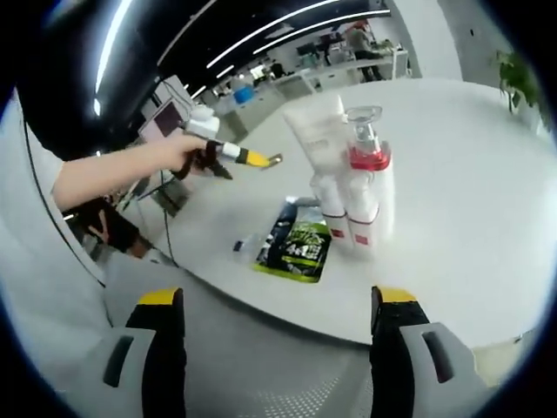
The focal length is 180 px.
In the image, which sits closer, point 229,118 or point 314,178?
point 314,178

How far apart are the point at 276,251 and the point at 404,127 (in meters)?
0.44

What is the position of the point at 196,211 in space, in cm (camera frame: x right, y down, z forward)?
(-25.6, 0.6, 55.4)

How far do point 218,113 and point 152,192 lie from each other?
314.9cm

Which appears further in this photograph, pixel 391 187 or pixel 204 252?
pixel 204 252

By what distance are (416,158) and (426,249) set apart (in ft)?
0.66

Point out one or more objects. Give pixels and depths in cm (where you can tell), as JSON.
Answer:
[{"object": "dark green sachet", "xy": [295, 244], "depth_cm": 28.1}, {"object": "pump bottle", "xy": [369, 178], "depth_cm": 14.0}, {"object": "white table", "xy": [452, 218]}, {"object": "tall white tube", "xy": [315, 131], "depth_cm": 16.5}, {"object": "small white bottle", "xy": [332, 209], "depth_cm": 17.6}]

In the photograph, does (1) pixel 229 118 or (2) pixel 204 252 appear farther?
(1) pixel 229 118

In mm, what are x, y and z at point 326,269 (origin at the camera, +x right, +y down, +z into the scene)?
(68, 80, 230)

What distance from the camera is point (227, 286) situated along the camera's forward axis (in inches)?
11.23

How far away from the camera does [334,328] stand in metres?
0.17

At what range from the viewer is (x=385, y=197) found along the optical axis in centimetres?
15.8

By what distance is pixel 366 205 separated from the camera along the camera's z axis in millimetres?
149

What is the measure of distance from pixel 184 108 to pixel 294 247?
715 millimetres

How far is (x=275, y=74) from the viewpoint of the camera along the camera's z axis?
442.3cm

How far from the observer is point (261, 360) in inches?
6.87

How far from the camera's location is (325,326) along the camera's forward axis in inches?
6.97

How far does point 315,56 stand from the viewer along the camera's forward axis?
3866mm
